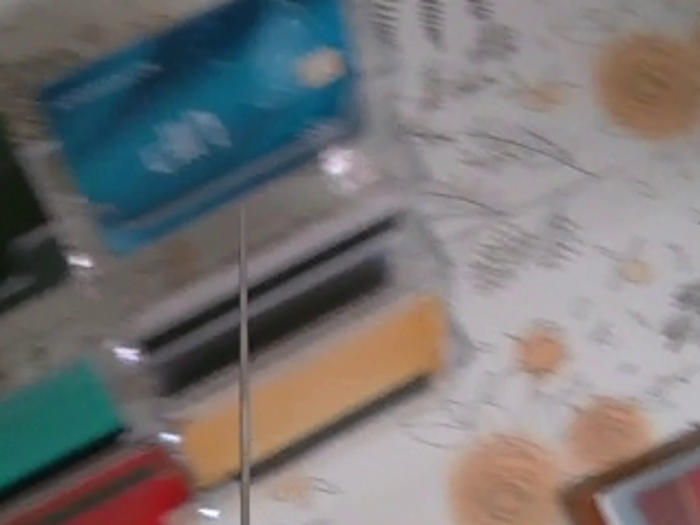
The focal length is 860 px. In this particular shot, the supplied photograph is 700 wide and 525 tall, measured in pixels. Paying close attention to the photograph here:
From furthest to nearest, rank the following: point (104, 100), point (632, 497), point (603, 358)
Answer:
1. point (603, 358)
2. point (632, 497)
3. point (104, 100)

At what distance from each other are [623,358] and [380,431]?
0.093m

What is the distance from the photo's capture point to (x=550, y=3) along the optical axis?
37.0cm

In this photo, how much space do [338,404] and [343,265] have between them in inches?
1.88

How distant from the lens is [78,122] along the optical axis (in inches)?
8.50

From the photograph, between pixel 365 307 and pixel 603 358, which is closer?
pixel 365 307

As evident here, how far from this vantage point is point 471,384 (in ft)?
1.028

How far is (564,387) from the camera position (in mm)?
318

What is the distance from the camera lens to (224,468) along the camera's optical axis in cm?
26.7

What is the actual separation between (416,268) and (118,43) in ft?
0.524

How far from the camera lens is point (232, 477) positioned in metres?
0.280

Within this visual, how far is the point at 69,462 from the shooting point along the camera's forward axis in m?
0.244

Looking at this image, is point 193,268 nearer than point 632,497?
Yes

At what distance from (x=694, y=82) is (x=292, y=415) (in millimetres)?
216

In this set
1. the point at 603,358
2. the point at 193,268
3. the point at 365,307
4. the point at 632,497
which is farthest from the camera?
the point at 603,358

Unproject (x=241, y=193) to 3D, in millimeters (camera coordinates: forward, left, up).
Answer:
(251, 32, 20)

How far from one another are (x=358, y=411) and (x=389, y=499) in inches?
1.44

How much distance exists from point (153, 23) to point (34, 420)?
18.2cm

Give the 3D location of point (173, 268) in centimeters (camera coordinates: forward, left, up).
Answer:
(23.8, 5.0, -0.2)

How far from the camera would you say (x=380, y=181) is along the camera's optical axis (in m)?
0.252

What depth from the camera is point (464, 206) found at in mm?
336

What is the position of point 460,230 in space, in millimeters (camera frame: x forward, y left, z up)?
(332, -40, 11)

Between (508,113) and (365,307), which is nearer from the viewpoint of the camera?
(365,307)
